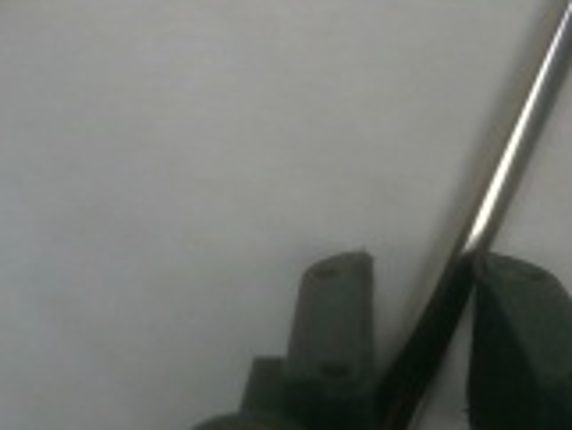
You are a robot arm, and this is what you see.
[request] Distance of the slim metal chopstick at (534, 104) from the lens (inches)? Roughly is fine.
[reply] around 4 inches
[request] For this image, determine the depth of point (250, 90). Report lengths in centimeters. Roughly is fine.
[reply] around 11 centimeters
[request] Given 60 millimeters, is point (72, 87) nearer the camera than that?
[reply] no
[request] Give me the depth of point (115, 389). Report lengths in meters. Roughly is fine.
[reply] around 0.11 meters
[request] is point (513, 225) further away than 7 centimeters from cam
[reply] yes
